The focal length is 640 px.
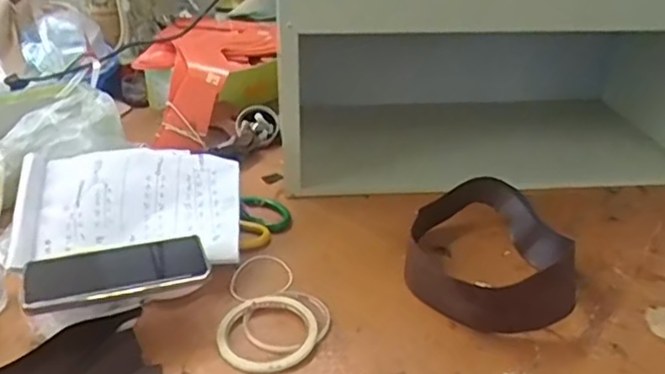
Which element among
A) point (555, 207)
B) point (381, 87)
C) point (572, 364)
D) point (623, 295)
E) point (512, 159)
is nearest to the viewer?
point (572, 364)

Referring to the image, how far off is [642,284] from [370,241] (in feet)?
0.969

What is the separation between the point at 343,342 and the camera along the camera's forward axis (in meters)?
0.606

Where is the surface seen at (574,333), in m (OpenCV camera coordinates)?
(0.233, 0.140, 0.616)

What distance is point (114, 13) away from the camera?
1191 mm

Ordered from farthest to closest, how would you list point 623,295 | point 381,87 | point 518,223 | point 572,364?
1. point 381,87
2. point 518,223
3. point 623,295
4. point 572,364

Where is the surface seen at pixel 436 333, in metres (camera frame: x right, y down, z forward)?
(0.102, 0.144, 0.626)

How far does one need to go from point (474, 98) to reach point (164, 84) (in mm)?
518

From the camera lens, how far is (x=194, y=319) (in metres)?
0.631

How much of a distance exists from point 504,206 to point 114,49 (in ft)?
2.612

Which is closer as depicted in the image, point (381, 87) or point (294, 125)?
point (294, 125)

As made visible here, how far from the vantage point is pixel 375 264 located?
71.4 cm

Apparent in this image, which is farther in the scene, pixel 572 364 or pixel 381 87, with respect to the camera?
pixel 381 87

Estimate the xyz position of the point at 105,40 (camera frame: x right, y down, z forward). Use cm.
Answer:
(-41.3, -26.6, 117.0)

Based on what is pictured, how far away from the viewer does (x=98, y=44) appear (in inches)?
45.60

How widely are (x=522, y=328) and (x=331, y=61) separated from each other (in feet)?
1.962

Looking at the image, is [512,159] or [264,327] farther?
[512,159]

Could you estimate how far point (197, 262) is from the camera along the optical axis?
24.66 inches

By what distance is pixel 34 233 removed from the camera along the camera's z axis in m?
0.675

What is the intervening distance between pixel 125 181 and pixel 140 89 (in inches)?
19.21

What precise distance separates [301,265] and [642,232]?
405 mm

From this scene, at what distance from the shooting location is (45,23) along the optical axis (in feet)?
3.848

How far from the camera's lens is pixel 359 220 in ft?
2.507
